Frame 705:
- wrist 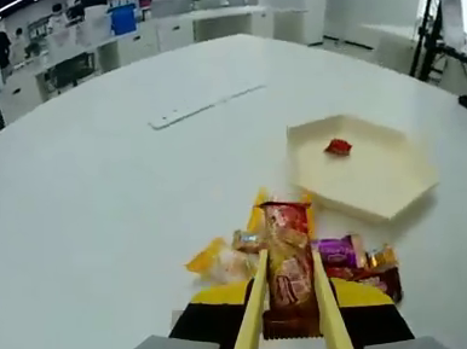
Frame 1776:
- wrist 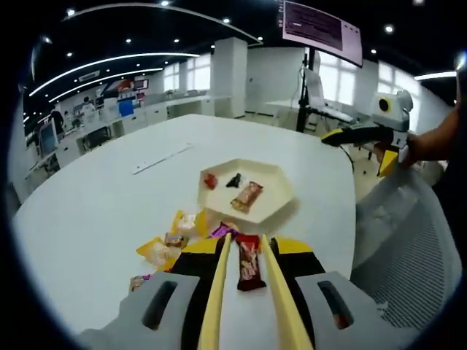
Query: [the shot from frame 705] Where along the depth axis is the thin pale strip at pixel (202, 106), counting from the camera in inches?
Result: Somewhere near 20.1 in.
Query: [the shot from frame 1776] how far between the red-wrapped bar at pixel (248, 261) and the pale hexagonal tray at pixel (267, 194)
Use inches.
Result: Somewhere around 6.7 in.
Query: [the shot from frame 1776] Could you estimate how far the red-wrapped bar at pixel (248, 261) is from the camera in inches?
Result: 7.5 in or so.
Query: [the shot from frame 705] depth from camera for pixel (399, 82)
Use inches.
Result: Somewhere near 23.8 in.
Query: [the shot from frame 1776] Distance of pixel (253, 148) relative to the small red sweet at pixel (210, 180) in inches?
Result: It comes to 10.7 in.
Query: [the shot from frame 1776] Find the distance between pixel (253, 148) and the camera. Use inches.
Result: Close to 22.4 in.
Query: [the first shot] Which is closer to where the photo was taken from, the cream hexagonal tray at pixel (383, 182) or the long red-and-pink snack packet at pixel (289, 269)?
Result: Closer: the long red-and-pink snack packet
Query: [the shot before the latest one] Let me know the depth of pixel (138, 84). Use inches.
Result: Its depth is about 26.6 in.
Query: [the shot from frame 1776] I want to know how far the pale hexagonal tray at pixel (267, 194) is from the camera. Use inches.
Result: Somewhere near 13.2 in.
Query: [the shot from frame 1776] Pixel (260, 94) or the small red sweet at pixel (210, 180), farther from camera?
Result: The more distant is pixel (260, 94).
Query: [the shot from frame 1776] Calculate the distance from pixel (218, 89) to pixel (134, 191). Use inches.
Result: It comes to 182.3 in.
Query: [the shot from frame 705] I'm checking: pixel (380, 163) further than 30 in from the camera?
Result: No.
